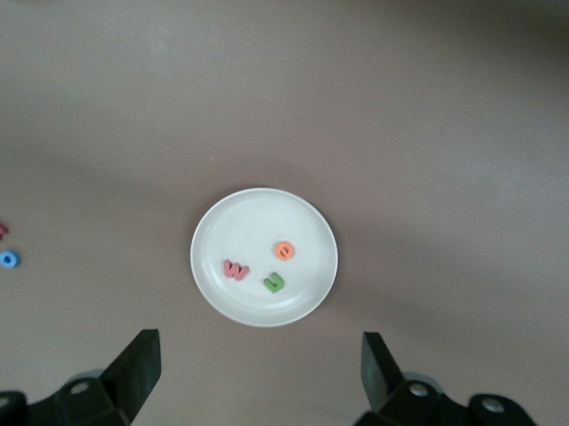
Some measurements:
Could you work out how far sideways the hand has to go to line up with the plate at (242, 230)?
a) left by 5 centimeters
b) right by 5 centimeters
a
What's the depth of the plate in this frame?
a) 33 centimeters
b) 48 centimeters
b
